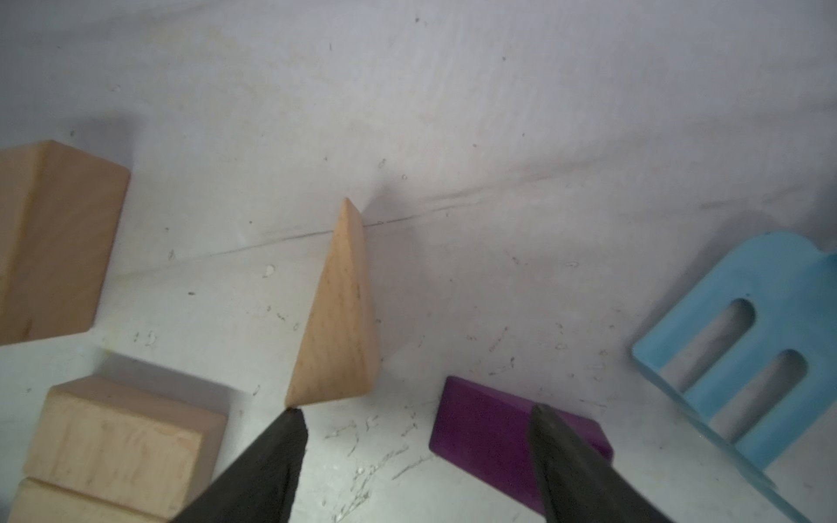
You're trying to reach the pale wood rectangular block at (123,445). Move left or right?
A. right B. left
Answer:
B
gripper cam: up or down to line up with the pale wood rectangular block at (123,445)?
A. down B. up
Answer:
A
